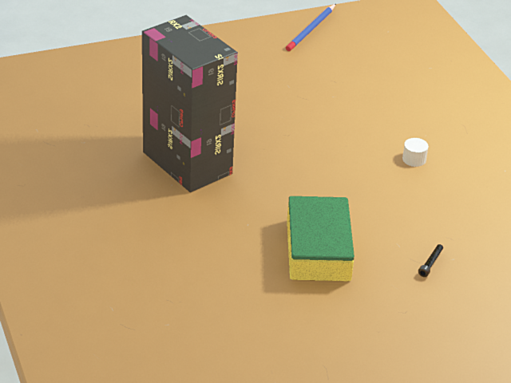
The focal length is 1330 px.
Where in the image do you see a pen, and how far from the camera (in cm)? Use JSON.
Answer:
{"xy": [310, 28], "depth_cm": 180.6}

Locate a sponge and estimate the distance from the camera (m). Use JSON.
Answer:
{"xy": [319, 238], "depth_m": 1.419}

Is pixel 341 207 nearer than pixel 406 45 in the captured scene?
Yes

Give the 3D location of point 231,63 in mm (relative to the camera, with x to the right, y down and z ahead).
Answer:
(-27, -140, 1456)

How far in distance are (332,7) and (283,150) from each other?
33.6 centimetres

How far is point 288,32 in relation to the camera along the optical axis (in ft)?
5.939

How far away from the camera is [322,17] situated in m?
1.831

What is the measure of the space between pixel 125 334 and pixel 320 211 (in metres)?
0.262

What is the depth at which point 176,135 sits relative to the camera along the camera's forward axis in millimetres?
1502

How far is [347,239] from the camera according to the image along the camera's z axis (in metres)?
1.420

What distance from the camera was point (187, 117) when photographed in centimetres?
146.8

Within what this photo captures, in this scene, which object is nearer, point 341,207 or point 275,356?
point 275,356

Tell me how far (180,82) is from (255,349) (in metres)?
0.311

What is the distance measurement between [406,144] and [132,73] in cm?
37.4

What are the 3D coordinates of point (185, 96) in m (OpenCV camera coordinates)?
(-0.076, -0.103, 1.455)

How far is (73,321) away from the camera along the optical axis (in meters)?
1.355

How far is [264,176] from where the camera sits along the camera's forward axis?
1.558 meters

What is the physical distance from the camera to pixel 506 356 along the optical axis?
1.344 m

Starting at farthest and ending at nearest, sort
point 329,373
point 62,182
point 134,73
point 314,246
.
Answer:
point 134,73 → point 62,182 → point 314,246 → point 329,373
